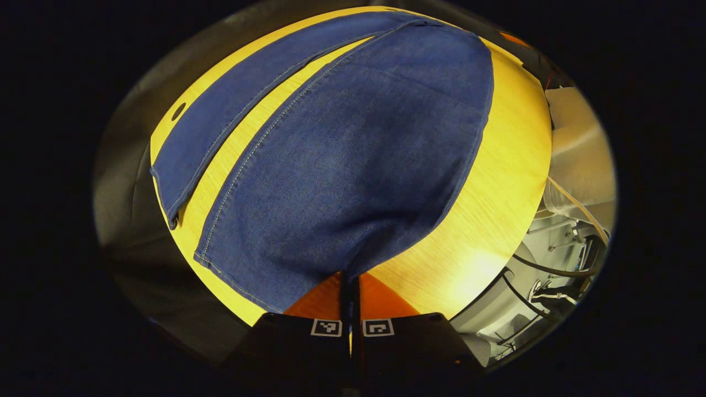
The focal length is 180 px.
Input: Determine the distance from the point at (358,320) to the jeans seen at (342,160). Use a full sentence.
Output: Measured point to point, the point at (358,320) and the jeans seen at (342,160) are 117mm apart.
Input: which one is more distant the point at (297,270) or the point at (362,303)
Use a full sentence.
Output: Comparing the point at (297,270) with the point at (362,303), the object at greater depth is the point at (297,270).
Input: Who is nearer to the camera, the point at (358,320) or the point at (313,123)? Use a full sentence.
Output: Of the point at (358,320) and the point at (313,123), nearest the camera position is the point at (358,320).
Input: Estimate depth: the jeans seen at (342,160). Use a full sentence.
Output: The jeans seen at (342,160) sits 127mm from the camera.
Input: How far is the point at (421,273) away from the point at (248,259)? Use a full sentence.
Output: The point at (421,273) and the point at (248,259) are 149mm apart.
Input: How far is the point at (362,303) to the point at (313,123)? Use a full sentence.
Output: The point at (362,303) and the point at (313,123) sit about 152mm from each other.
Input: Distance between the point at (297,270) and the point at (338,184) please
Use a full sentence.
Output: The real-world distance between the point at (297,270) and the point at (338,184) is approximately 83mm.
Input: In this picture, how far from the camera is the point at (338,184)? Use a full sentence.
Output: The range from the camera to the point at (338,184) is 127mm.
